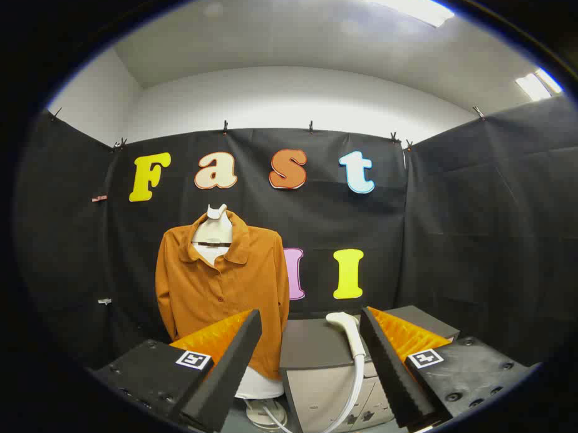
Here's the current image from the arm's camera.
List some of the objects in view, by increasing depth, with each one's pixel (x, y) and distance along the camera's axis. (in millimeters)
orange shirt: [193, 295]; 509 mm
yellow letter: [148, 168]; 831 mm
yellow letter: [218, 168]; 935 mm
purple letter: [292, 256]; 990 mm
yellow letter: [348, 259]; 1049 mm

